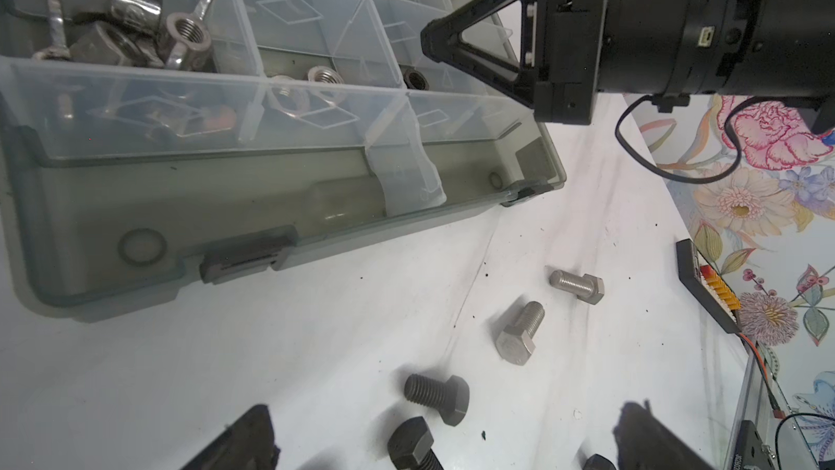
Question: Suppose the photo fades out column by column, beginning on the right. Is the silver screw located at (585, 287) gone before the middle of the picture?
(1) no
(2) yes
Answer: 2

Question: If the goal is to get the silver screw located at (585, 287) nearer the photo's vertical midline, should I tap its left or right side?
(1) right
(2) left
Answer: 1

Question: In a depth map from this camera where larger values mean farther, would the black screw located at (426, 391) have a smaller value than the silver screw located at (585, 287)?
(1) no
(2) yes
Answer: 2

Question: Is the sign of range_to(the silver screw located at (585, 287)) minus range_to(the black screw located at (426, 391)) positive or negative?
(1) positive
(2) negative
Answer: 1

